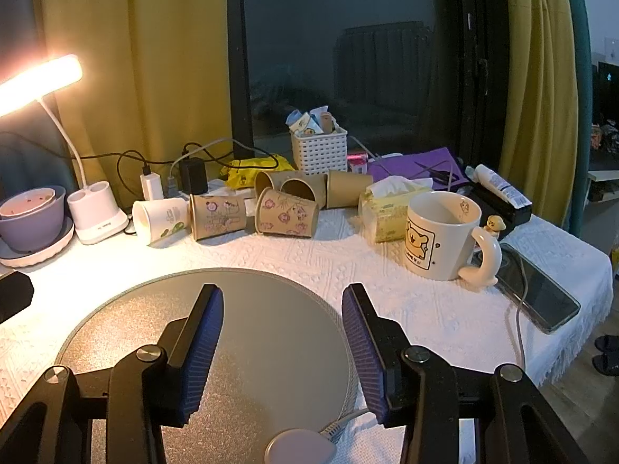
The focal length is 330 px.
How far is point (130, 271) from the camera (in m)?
0.433
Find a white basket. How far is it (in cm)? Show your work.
Position in the image: (314, 152)
Edge pixels: (292, 154), (347, 149)
Size in the image = √((347 − 292)² + (154 − 149)²) = 55 px
Physical size ≈ 10.6 cm
Depth = focal length × physical size ÷ size in the image = 330 × 10.6 ÷ 55 = 63.6 cm
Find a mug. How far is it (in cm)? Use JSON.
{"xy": [443, 231], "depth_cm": 33.7}
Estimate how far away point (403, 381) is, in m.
0.070
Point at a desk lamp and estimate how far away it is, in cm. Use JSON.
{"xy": [96, 214], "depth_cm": 53.7}
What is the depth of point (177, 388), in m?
0.068
